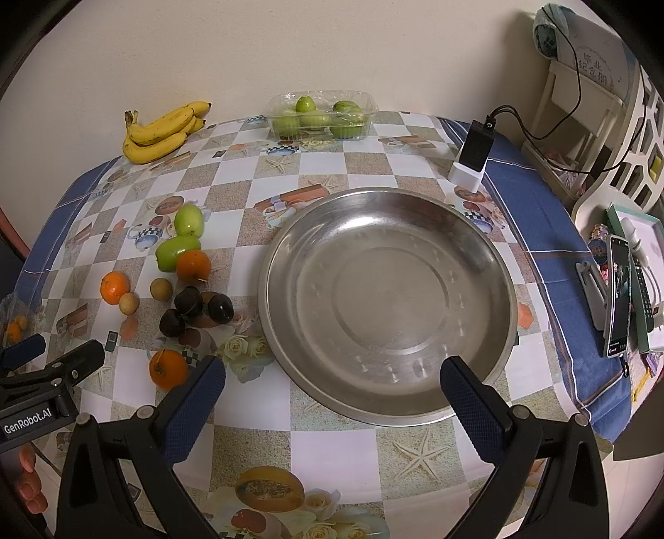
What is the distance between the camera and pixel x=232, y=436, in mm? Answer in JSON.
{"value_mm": 172}
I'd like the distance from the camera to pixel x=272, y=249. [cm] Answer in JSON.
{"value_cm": 22.5}
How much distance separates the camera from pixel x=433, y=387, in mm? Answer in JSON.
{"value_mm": 191}
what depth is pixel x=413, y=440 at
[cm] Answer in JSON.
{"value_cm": 16.8}
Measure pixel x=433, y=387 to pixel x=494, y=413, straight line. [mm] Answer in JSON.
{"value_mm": 141}
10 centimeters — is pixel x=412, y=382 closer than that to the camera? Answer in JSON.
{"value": false}
